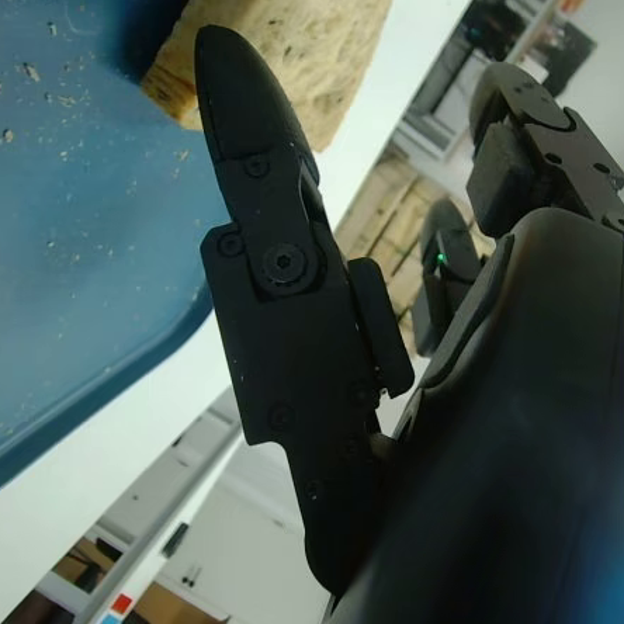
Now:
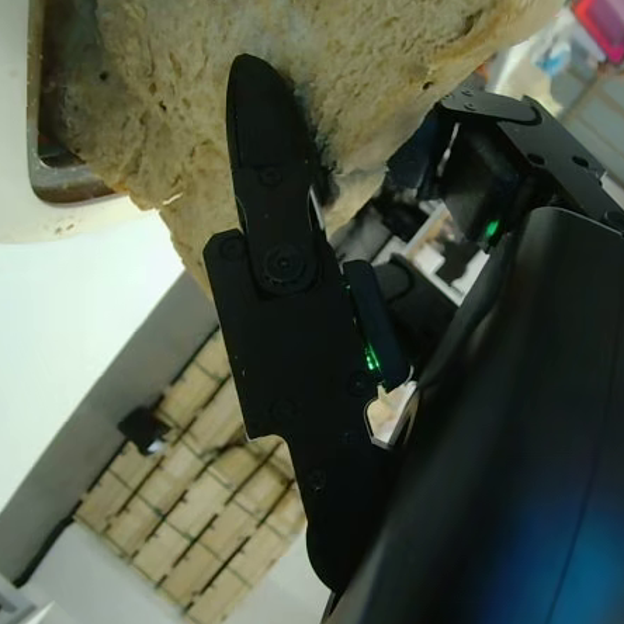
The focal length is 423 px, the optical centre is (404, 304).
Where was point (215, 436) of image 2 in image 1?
hidden
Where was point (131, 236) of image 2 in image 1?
[408, 57]
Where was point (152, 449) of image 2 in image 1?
hidden
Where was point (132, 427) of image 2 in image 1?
hidden
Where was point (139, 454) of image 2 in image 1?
hidden
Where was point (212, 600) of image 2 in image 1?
hidden
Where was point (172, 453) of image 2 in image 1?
hidden
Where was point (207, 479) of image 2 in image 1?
hidden
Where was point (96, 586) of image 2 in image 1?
hidden
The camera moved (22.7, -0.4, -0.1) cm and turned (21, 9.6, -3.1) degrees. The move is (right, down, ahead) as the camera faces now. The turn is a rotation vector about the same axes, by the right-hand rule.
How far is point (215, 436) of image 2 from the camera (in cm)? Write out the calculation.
Same point in image 1: hidden, so can't triangulate
Depth ≈ 287.3 cm
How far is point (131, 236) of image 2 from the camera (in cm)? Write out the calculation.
Same point in image 1: (408, 57)
Lens distortion: small
Corrected for the turn = (408, 57) rotated by (-21, -9.6, 3.1) degrees = (348, 232)
Disparity in x = 348 − 131 = 217 px
Pixels from centre = 348 − 404 = -56 px
Depth = (focal length × move right − pixels from centre × move ahead) ÷ disparity = (423 × 22.7 − (-56) × (-0.1)) ÷ 217 = (9602.1 − 5.6) ÷ 217 = 9596.5 ÷ 217 = 44.2 cm
